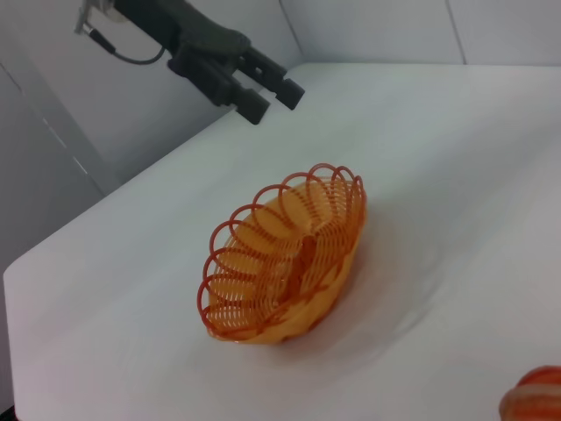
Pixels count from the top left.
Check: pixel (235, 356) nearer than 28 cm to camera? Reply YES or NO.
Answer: NO
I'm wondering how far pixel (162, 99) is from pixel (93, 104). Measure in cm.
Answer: 10.6 cm
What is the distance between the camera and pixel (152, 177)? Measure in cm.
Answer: 81.3 cm
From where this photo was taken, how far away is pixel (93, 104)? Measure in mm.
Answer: 812 mm
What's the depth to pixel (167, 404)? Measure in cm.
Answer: 38.0 cm
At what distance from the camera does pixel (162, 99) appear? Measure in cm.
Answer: 85.6 cm
